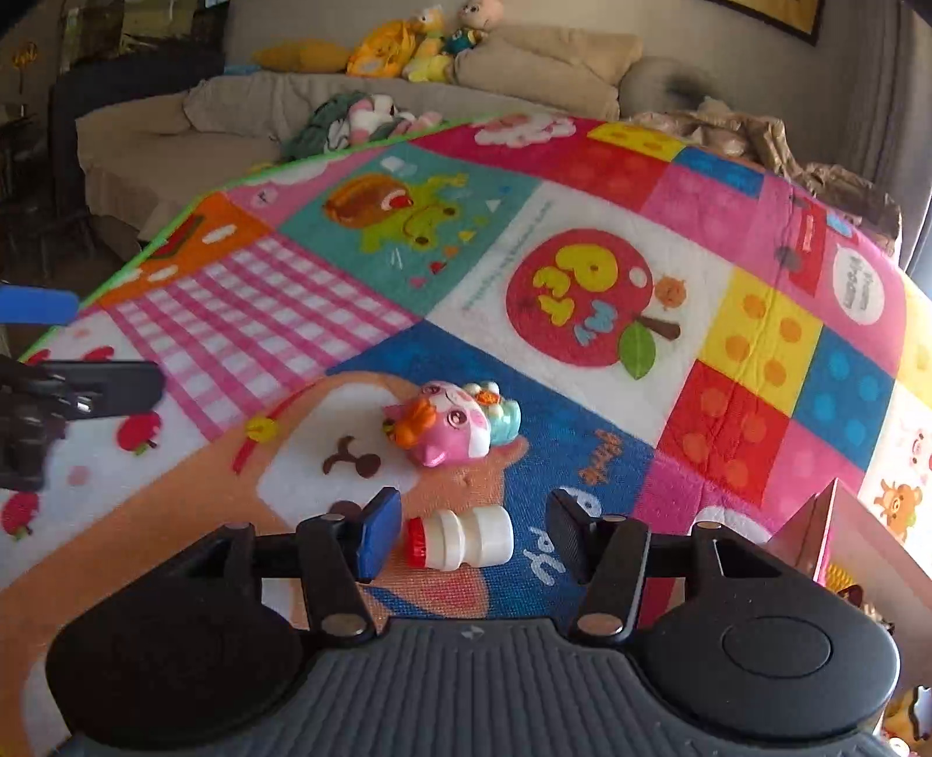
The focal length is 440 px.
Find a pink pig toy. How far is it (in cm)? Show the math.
Pixel: (438, 427)
Endpoints: (404, 449), (479, 405)
Size in pixels = sqrt((479 - 404)**2 + (449 - 405)**2) = 87 px
Physical size ~ 4.3 cm
Depth = focal length * physical size / size in pixels = 440 * 4.3 / 87 = 21.7 cm
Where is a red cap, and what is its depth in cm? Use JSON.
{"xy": [415, 527], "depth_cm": 17.1}
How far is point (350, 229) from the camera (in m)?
0.392
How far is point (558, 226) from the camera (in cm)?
37.0
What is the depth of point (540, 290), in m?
0.354
